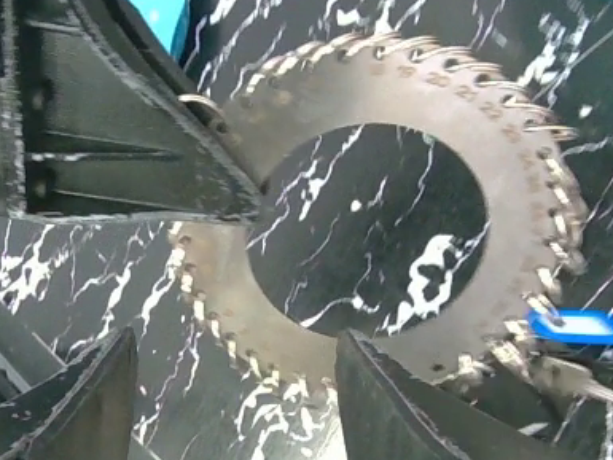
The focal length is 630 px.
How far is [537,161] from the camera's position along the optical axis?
0.712 ft

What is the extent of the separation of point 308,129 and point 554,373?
0.569 ft

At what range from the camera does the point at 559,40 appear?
0.347m

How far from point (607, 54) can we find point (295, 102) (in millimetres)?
206

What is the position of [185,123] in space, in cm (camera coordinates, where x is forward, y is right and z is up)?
(18.8, -3.7, 3.2)

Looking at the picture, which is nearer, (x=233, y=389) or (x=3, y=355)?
(x=233, y=389)

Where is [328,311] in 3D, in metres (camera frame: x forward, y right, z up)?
(0.355, 0.012, -0.046)

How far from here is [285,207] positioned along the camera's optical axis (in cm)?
39.0

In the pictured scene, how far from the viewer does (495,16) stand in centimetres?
36.8

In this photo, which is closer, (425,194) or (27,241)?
(425,194)

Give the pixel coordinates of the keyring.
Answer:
[523, 266]

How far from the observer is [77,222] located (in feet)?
0.650

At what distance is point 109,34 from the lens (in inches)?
6.73

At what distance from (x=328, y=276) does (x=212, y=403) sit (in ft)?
0.343

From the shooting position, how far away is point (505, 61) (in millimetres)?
357

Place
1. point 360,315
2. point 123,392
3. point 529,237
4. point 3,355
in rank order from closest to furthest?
point 123,392 < point 529,237 < point 360,315 < point 3,355

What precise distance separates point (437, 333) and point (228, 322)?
0.281 feet

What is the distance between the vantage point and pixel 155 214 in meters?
0.204
